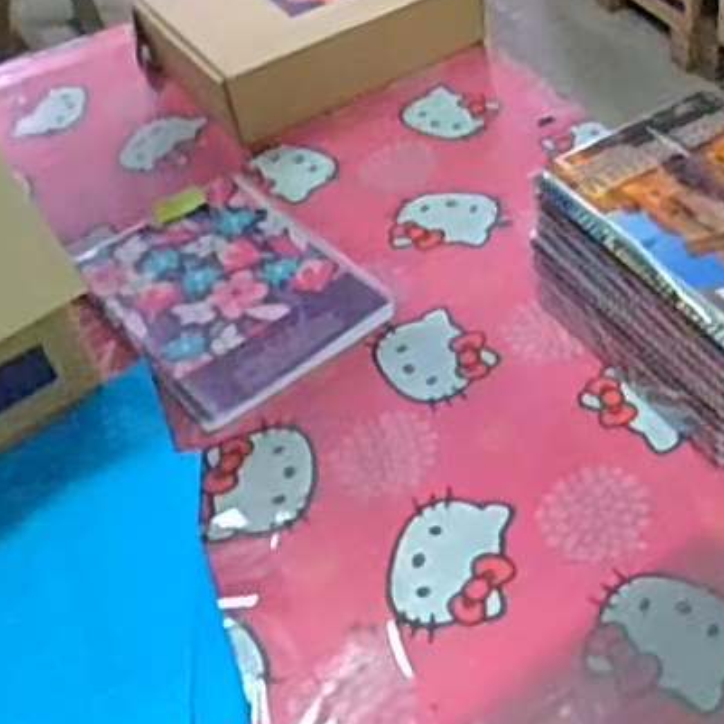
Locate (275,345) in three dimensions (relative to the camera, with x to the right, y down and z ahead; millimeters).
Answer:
(-58, -13, 769)

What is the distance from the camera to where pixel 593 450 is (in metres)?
0.670

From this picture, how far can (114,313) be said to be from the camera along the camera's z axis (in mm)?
814

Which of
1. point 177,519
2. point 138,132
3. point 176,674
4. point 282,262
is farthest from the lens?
point 138,132

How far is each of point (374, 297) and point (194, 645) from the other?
26.9 centimetres

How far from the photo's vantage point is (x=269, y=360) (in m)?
0.760

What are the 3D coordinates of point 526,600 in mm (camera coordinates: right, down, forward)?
(93, 132, 610)

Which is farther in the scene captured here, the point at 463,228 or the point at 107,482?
the point at 463,228

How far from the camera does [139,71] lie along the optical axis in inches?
41.57

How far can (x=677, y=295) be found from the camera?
591 mm

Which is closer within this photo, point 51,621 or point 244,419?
point 51,621

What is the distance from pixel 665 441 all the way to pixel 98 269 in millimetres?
447

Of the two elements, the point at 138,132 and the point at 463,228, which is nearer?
the point at 463,228

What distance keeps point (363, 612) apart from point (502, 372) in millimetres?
190

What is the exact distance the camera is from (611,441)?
0.671 metres

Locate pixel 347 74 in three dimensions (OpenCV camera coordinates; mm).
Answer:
(-14, -260, 953)

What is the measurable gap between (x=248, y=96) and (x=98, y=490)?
0.365m

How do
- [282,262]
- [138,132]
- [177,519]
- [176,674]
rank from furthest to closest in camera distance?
[138,132]
[282,262]
[177,519]
[176,674]

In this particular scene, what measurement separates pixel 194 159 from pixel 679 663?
609 millimetres

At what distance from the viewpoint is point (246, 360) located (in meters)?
0.764

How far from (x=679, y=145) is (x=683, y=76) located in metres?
1.828

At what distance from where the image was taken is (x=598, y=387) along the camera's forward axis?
0.700 m

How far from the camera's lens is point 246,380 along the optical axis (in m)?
0.752
